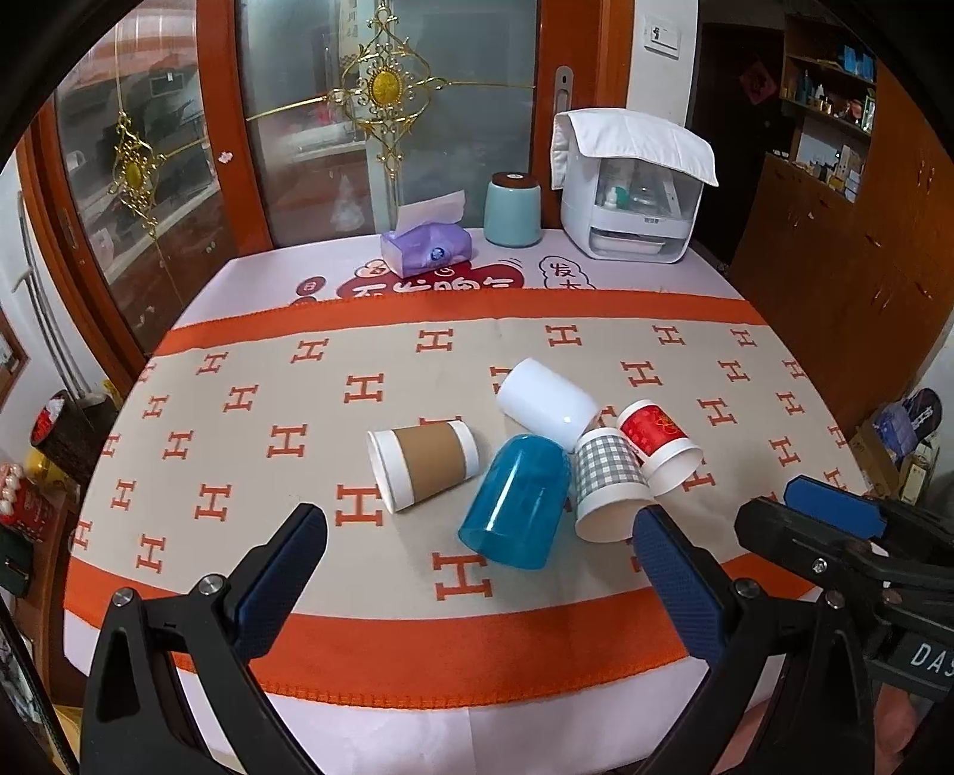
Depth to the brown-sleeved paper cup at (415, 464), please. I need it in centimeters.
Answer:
I'd estimate 29.7 centimeters.
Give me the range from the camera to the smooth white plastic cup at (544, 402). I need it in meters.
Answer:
Somewhere near 0.345 meters.
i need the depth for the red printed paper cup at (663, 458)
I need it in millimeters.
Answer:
Somewhere near 287 millimeters.
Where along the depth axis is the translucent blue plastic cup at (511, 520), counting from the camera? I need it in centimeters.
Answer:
Roughly 26.5 centimeters.
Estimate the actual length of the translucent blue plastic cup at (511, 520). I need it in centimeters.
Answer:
Estimated 11.1 centimeters.
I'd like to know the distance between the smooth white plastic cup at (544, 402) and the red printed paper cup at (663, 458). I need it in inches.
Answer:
4.9 inches
